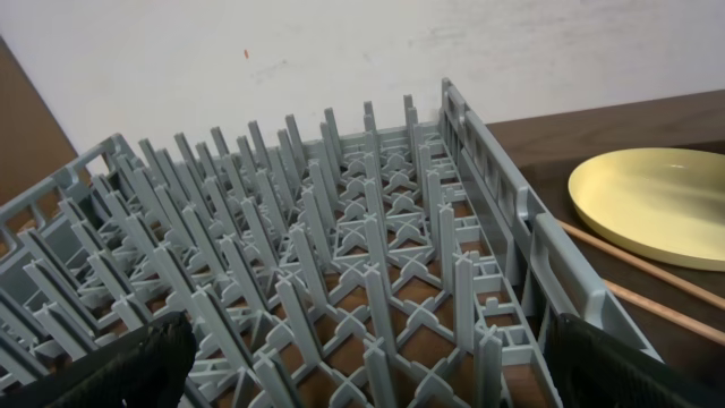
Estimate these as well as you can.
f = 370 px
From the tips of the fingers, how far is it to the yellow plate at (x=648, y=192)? about 15.6 in
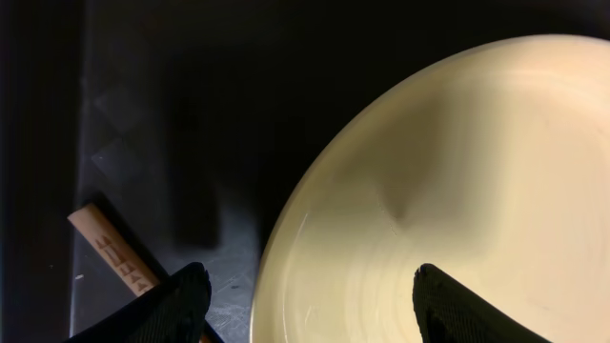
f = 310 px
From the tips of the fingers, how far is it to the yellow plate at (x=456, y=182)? about 2.5 in
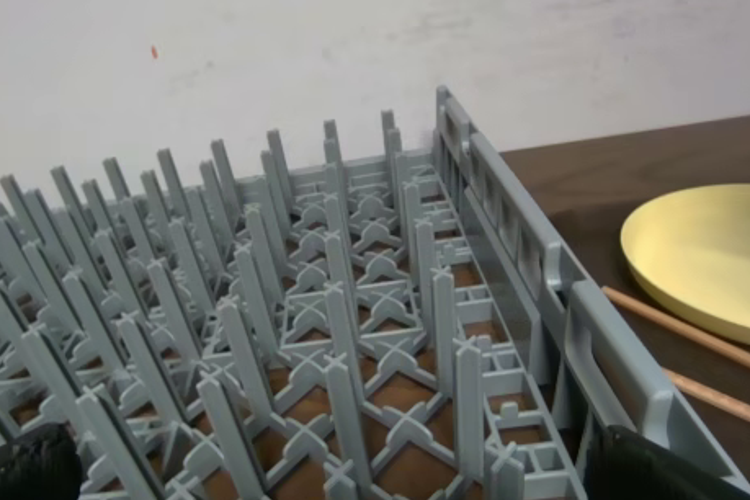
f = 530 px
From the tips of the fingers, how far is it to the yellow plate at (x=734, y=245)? about 15.8 in
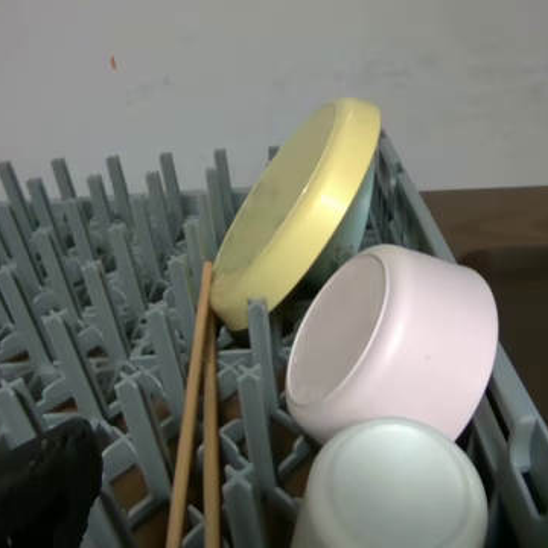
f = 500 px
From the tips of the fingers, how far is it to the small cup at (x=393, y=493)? about 2.8 in
